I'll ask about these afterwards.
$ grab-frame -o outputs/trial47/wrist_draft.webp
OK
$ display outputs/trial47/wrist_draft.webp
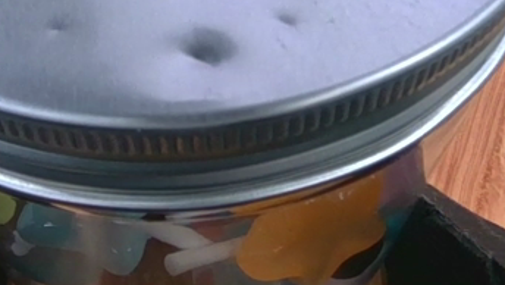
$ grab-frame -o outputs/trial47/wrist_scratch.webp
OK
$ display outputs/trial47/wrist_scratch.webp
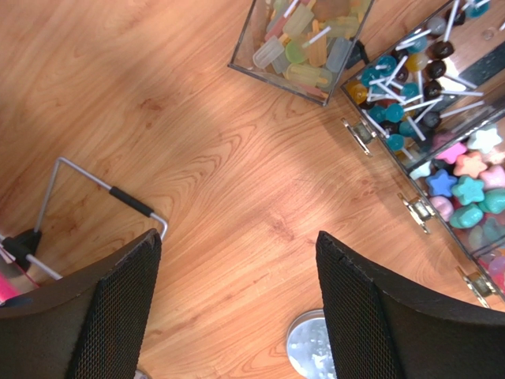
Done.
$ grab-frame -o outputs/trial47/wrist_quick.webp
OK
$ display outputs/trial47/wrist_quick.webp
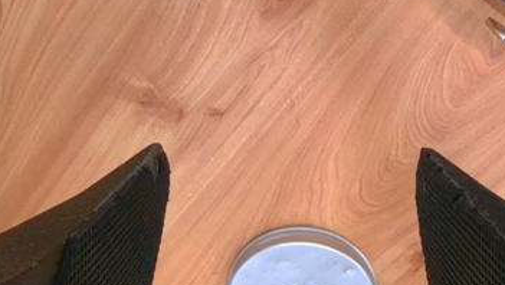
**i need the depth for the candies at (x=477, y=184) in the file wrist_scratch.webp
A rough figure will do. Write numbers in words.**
Two hundred seventy-five millimetres

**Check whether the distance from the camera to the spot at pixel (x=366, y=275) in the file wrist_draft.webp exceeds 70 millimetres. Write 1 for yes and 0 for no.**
1

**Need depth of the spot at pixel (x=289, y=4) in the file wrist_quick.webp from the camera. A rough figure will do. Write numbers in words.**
Two hundred ninety-nine millimetres

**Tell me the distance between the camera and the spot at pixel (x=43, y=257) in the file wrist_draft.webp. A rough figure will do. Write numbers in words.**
Seventy-six millimetres

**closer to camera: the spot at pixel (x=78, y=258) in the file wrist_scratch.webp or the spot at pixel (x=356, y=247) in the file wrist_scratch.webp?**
The spot at pixel (x=356, y=247) in the file wrist_scratch.webp

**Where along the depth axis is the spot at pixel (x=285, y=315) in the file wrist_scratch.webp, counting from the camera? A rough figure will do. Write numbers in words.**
Three hundred seventy-one millimetres

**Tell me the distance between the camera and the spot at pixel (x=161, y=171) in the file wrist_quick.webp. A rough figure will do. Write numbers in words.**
One hundred forty-three millimetres

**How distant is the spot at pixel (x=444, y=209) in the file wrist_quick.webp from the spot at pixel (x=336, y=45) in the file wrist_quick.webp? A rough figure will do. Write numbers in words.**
One hundred ninety-eight millimetres

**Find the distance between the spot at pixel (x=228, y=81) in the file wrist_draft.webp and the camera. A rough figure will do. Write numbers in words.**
Forty-nine millimetres

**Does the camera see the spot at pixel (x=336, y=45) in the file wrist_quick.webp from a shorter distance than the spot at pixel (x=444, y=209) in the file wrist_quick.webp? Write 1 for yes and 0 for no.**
0

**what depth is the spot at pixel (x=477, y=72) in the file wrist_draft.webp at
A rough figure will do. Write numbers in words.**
Sixty-two millimetres

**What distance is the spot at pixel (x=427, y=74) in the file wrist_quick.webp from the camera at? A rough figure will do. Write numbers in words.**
Three hundred five millimetres

